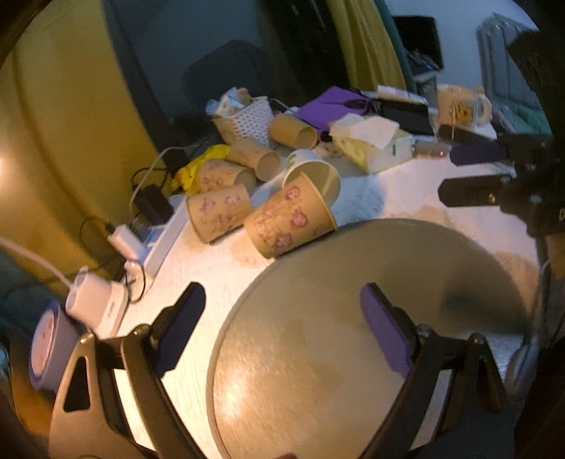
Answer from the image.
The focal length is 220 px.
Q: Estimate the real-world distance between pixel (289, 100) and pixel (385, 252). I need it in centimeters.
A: 100.2
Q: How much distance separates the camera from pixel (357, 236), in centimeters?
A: 22.1
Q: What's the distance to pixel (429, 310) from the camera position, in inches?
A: 5.5
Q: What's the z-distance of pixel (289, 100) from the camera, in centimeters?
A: 94.5
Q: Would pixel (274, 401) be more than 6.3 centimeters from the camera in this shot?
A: Yes.
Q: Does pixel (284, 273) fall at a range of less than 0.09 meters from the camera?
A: No.
